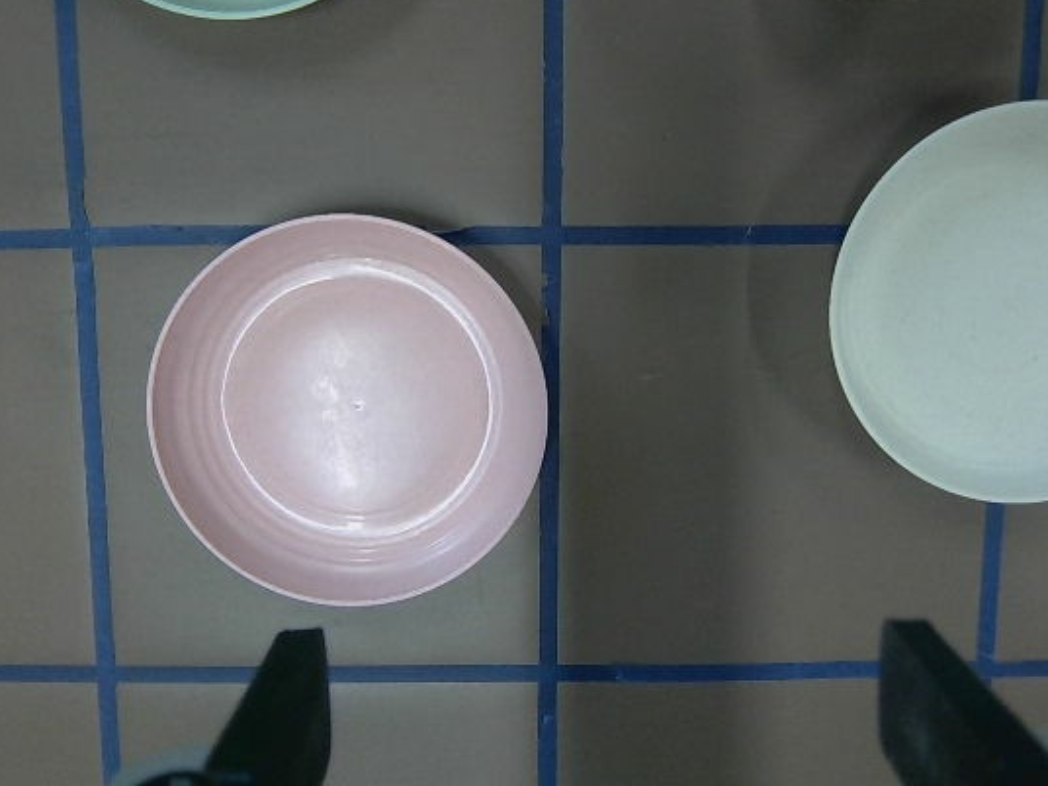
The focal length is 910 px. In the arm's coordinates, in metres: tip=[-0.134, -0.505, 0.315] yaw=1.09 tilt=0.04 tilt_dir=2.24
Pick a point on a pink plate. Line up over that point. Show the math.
Pink plate: pixel (349, 407)
Spot straight below the gripper: (546, 385)
Gap right in the image ≈ -0.105 m
Gap up in the image ≈ -0.012 m
Image right, in the arm's axes = (cos(yaw), sin(yaw)) = (cos(1.09), sin(1.09)) = (0.462, 0.887)
Image up, in the arm's axes = (-sin(yaw), cos(yaw)) = (-0.887, 0.462)
Move = gap right × image right + gap up × image up = -0.105 × (0.462, 0.887) + (-0.012) × (-0.887, 0.462) = (-0.038, -0.099) m
Target = tip + move = (-0.134, -0.505) + (-0.038, -0.099) = (-0.172, -0.604) m
Distance to move = √((-0.038)² + (-0.099)²) = 0.106 m
Lined up to begin with (within 0.02 m)? 0.106 ≥ 0.02, so no
